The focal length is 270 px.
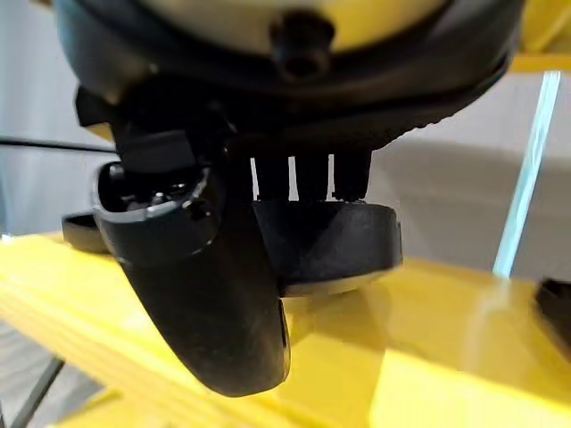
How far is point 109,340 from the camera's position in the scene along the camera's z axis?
0.186 meters

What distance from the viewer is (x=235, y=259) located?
0.212 feet

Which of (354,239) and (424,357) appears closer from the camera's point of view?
(354,239)

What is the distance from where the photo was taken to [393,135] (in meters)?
0.071

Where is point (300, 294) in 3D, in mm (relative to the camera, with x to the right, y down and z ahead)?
(5, 23, 83)

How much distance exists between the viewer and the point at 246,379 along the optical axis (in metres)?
0.078

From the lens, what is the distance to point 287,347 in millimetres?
86

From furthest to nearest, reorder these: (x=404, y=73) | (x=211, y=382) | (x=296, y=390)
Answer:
(x=296, y=390) > (x=211, y=382) > (x=404, y=73)

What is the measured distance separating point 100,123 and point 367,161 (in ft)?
0.405

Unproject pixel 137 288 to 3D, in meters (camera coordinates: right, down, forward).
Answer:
(-0.034, 0.015, 0.063)

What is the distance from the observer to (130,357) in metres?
0.170

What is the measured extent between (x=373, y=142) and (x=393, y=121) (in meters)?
0.016

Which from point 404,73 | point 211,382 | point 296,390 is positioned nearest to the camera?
point 404,73

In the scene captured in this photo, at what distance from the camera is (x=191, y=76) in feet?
0.172

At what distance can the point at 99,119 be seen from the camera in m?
0.060

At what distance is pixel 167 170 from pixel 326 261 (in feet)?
0.173

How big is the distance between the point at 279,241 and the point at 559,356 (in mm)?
224

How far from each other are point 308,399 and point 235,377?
7.9 centimetres

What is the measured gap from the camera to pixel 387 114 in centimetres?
6.0

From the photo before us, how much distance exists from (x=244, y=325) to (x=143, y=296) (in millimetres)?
26

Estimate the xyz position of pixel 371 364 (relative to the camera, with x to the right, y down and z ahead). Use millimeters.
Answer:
(51, 84, 159)

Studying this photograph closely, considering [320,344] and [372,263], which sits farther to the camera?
[320,344]
